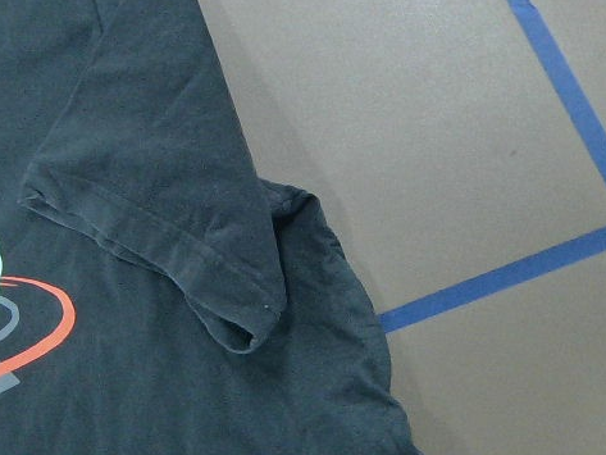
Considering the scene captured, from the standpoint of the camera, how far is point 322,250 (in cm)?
29.7

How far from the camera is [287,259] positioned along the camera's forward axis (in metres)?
0.303

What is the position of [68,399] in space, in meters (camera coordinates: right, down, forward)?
(-0.132, 0.097, 0.327)

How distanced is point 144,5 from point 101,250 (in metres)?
0.145

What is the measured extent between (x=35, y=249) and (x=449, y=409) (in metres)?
0.248

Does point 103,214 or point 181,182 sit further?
point 103,214

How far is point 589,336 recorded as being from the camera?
0.878 ft

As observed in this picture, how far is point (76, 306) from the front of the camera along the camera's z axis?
1.095 feet

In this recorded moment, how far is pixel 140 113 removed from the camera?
0.325 m

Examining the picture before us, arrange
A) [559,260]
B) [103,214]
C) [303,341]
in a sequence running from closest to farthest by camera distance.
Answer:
1. [559,260]
2. [303,341]
3. [103,214]

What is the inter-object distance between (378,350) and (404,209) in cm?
7.0

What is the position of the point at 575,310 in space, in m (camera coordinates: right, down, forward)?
(0.120, 0.037, 0.271)

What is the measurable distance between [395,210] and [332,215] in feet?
0.103

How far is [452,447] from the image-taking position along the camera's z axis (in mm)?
276

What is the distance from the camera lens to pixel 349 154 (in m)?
0.308

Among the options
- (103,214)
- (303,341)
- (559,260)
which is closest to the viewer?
(559,260)

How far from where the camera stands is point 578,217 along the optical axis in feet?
0.905

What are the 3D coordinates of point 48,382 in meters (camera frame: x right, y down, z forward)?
(-0.146, 0.089, 0.332)

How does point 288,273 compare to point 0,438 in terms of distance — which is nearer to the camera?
point 288,273

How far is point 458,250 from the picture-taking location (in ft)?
0.942

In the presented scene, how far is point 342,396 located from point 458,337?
0.198 ft

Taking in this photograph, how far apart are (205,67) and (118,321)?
14.9 centimetres
